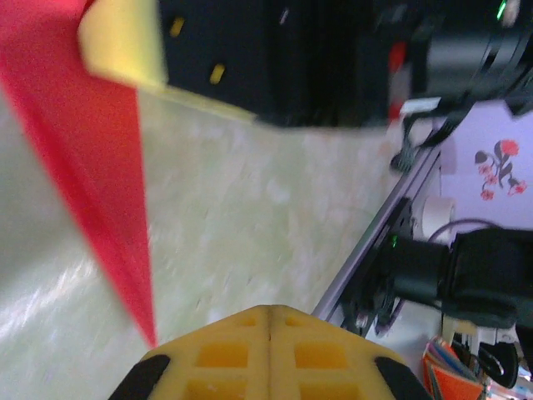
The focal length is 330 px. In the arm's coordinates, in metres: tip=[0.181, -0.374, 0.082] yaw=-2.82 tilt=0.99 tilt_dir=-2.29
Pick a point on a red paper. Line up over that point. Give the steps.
Red paper: pixel (78, 117)
Going straight down, the gripper lands at: (138, 261)
Error right in the image: about -0.023 m
Error up in the image: about 0.056 m
Image right, in the arm's axes = (cos(yaw), sin(yaw)) = (cos(-2.82), sin(-2.82)) = (-0.949, -0.316)
Image up, in the arm's axes = (-sin(yaw), cos(yaw)) = (0.316, -0.949)
Move = error right * image right + error up * image up = -0.023 * (-0.949, -0.316) + 0.056 * (0.316, -0.949) = (0.040, -0.046) m
Goal = tip + move = (0.181, -0.374) + (0.040, -0.046) = (0.221, -0.420) m
Length of the move = sqrt(0.040^2 + (-0.046)^2) = 0.061 m
Lined up before the move (within 0.02 m)? 0.061 >= 0.02, so no
